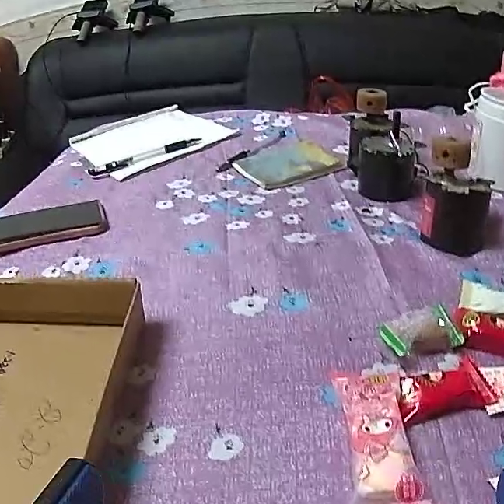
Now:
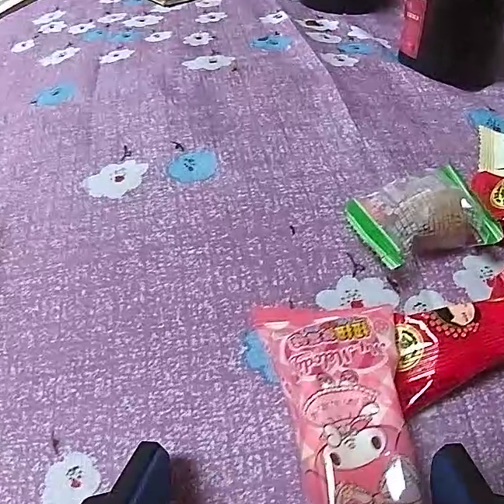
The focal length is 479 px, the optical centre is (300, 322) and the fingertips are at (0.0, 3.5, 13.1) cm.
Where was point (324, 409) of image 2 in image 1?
[363, 409]
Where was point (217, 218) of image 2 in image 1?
[308, 331]
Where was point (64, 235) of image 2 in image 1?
[219, 331]
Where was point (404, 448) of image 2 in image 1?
[401, 428]
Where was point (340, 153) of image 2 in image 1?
[378, 298]
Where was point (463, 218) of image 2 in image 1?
[442, 331]
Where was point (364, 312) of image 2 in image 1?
[384, 373]
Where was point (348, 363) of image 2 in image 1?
[376, 392]
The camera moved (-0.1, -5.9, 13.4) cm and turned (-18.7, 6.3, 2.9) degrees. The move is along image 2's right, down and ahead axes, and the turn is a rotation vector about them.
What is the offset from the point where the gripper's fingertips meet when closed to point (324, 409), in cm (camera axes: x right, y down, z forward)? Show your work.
Same point in image 1: (363, 409)
Lens distortion: small
With the camera's turn undone = (363, 409) rotated by (18.7, -6.3, -2.9) degrees = (310, 249)
Disparity in y = 249 - 409 = -160 px
Pixels from centre = 249 - 322 = -73 px
Depth = (focal length * move down - pixels from centre * move ahead) / disparity = (479 * (-5.9) - (-73) * 13.4) / (-160) = (-2826.1 - (-978.2)) / (-160) = -1847.9 / (-160) = 11.5 cm
Right of the camera = (x - centre x) * depth / focal length = (324 - 300) * 11.5 / 479 = 0.6 cm
Down from the camera = (y - centre y) * depth / focal length = (409 - 322) * 11.5 / 479 = 2.1 cm
From the fingertips = (right, down, depth) - fingertips = (0.6, 2.1, 11.5) - (0.0, 3.5, 13.1) = (0.6, -1.4, -1.6) cm
Would the fingertips close on that exact spot? maybe
